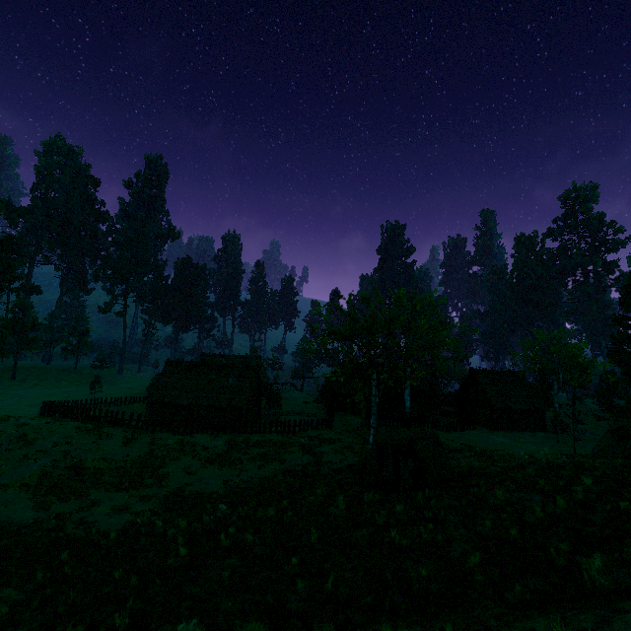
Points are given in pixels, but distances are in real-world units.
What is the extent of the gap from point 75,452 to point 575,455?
38189 mm

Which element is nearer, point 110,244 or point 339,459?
point 339,459

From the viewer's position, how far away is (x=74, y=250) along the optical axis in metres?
70.2

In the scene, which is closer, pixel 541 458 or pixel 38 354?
pixel 541 458

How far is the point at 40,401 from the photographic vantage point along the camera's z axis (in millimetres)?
43031

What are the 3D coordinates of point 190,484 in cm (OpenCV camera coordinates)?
(-689, 935, 1744)

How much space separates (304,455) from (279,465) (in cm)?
250

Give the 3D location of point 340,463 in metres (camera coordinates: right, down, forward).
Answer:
(1.59, 9.41, 20.02)

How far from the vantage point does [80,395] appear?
49031 mm

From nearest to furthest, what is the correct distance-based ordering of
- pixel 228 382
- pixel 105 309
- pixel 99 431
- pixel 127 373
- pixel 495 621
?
1. pixel 495 621
2. pixel 99 431
3. pixel 228 382
4. pixel 105 309
5. pixel 127 373

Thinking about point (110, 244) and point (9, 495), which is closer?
point (9, 495)

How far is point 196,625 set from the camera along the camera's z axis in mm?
5371

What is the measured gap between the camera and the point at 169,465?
20.7 meters

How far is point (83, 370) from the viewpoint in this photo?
6519cm

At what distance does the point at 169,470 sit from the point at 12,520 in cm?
756

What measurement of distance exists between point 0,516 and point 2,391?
1920 inches

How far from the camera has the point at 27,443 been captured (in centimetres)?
2084

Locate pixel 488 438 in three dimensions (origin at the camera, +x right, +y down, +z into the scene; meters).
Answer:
(20.48, 14.53, 37.34)

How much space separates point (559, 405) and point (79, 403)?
70690 mm

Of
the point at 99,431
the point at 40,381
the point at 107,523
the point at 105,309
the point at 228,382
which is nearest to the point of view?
the point at 107,523

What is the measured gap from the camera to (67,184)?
7712 cm

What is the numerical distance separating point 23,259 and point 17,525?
217 feet

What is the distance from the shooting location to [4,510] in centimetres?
1412
